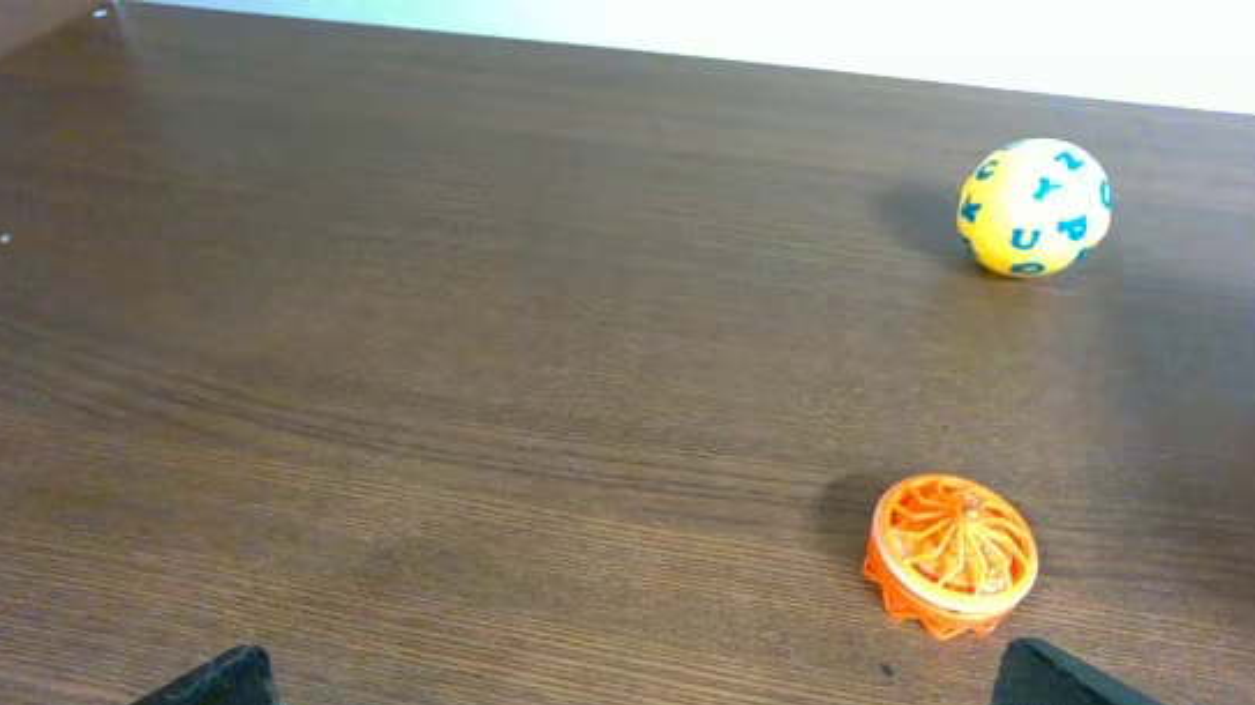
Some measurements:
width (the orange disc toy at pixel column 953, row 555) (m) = 0.052
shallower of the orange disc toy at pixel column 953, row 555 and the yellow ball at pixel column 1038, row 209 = orange disc toy
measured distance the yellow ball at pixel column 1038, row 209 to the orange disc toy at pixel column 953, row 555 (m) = 0.188
